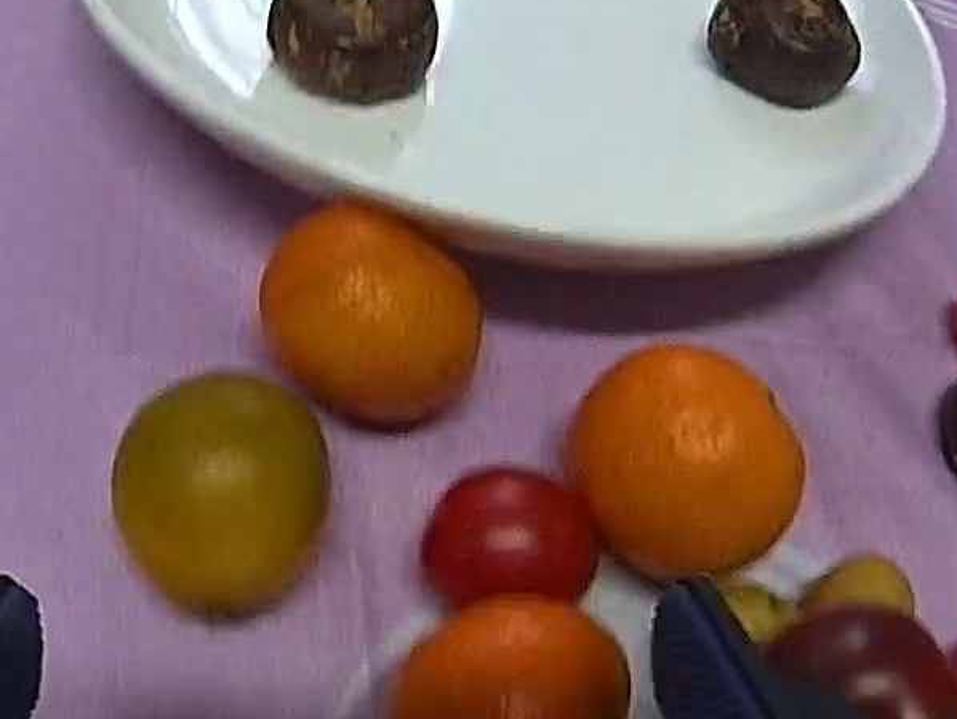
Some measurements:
If the robot picked up the yellow-green fruit at pixel x=220, y=489, would it need to carry it left or right to reach the white oval plate at pixel x=519, y=181?
right

If the robot picked up the white oval plate at pixel x=519, y=181 and carried it over to the yellow-green fruit at pixel x=220, y=489, would it move up or down in the image?
down

Would the yellow-green fruit at pixel x=220, y=489 turn out too wide for fingers spreading to 2 cm? (yes/no)
yes

From where the camera sits, is the yellow-green fruit at pixel x=220, y=489 closer or farther than the white oval plate at pixel x=519, y=181?
closer

